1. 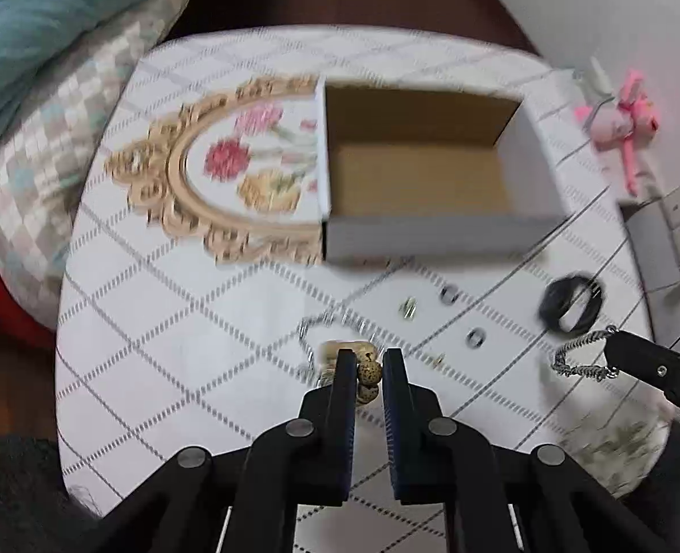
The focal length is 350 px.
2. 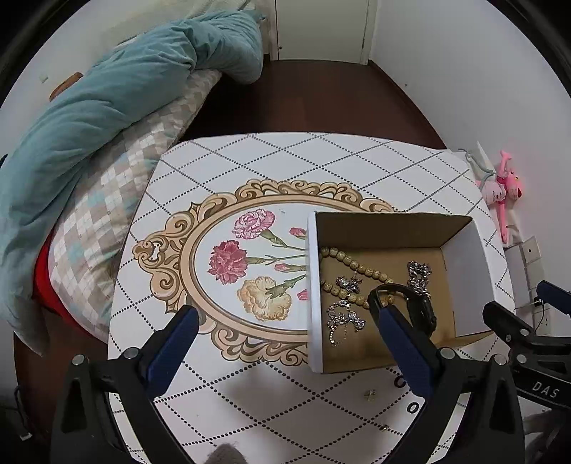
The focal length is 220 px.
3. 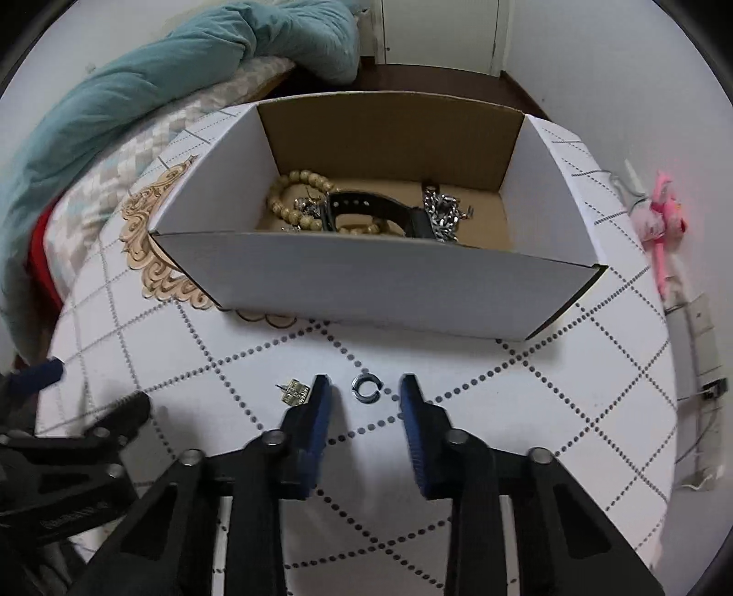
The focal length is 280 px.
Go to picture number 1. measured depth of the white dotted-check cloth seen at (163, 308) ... 25.0 cm
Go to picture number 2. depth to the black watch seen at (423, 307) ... 17.2 cm
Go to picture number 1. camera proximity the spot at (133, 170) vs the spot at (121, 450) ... The spot at (121, 450)
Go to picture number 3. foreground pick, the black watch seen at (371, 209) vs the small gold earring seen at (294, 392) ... The small gold earring
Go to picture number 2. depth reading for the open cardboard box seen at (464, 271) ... 18.2 cm
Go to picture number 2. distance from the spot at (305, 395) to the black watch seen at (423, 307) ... 13.9 cm
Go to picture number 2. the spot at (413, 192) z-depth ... 26.8 cm
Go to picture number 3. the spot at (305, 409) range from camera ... 9.6 cm
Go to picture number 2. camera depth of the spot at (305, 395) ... 17.0 cm
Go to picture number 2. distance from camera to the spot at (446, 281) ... 21.0 cm
